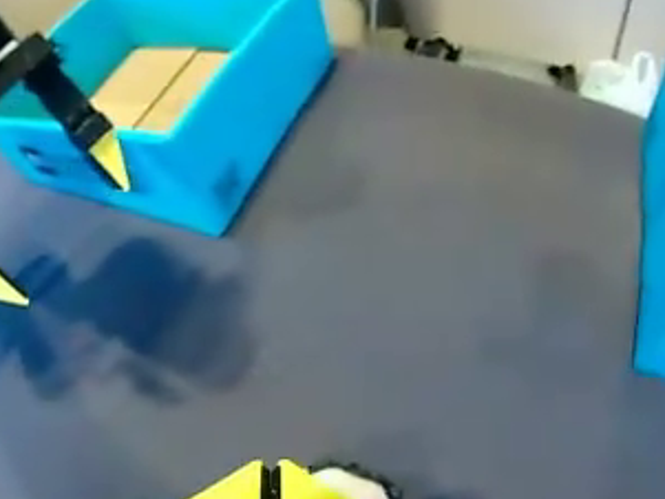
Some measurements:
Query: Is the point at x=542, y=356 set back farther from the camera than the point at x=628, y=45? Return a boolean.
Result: False
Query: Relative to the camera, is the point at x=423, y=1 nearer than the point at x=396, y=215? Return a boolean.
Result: False
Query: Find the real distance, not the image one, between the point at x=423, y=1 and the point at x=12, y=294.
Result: 1708 mm
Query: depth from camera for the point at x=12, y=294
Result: 213 mm
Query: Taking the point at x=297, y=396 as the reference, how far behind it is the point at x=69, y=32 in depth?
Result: 196 mm
